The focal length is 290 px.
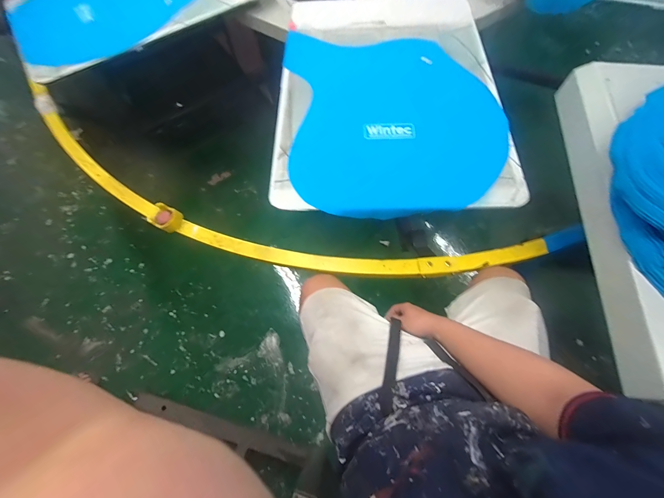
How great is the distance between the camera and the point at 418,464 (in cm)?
25.4

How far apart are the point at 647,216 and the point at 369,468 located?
20.77 inches

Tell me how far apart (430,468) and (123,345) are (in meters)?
1.579

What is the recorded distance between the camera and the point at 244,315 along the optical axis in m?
1.396

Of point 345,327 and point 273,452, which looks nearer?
point 345,327

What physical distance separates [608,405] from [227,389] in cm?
128.5

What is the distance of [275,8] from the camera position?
1144mm

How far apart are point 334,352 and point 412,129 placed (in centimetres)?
58.3

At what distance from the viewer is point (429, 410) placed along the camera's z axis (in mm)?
415

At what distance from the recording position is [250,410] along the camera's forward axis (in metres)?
1.222

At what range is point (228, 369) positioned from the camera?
4.277 feet

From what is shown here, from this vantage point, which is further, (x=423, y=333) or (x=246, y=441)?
(x=246, y=441)

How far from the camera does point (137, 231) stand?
5.407 ft

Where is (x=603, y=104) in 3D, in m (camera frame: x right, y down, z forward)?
(0.565, -0.299, 0.606)

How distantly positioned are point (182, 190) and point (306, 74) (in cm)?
125.6

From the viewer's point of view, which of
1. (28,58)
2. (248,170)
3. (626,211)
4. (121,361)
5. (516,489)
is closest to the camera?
(516,489)

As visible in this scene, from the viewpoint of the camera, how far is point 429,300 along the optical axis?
1.388 meters

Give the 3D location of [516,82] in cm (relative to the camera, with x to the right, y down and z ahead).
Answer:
(93.6, -84.8, 148.4)

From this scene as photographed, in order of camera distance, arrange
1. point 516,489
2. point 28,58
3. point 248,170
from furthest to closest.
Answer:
1. point 248,170
2. point 28,58
3. point 516,489

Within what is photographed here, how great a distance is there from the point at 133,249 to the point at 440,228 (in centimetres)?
169.7

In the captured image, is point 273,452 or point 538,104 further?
point 538,104

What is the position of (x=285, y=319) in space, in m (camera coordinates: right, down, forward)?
(-0.218, 0.329, 1.363)

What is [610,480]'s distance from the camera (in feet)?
0.707
